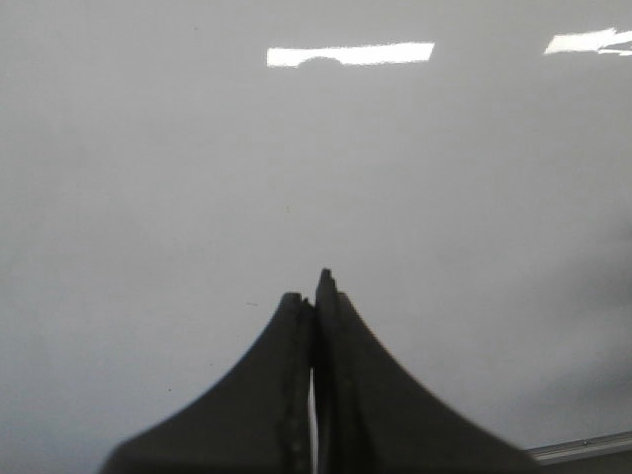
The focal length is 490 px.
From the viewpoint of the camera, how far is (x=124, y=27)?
286 mm

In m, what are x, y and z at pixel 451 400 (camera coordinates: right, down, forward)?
(0.106, 0.128, 0.392)

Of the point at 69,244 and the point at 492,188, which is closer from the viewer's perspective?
the point at 69,244

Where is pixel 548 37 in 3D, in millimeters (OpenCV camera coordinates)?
(152, -130, 317)

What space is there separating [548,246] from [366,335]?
0.305 metres

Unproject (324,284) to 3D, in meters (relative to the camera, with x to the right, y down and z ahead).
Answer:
(0.002, 0.012, 0.120)

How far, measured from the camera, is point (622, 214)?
358 millimetres

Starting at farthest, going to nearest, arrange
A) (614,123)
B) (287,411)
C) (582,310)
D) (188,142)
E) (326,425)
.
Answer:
(582,310)
(614,123)
(188,142)
(326,425)
(287,411)

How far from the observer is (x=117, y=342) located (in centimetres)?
33.9

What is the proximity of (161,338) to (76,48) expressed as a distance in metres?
0.192

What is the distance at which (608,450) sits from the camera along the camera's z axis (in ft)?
1.416

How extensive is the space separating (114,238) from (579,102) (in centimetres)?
32.2

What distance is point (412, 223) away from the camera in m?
0.344

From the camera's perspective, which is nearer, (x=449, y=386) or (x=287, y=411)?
(x=287, y=411)

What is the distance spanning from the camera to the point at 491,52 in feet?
1.039

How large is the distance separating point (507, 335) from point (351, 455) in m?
0.343

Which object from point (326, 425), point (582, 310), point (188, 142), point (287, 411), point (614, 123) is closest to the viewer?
point (287, 411)

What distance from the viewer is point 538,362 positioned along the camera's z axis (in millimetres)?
390

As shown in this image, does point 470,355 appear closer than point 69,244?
No

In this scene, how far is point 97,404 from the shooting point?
35.1 centimetres

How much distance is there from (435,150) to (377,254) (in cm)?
8.2

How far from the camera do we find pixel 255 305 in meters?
0.346

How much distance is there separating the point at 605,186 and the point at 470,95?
122mm
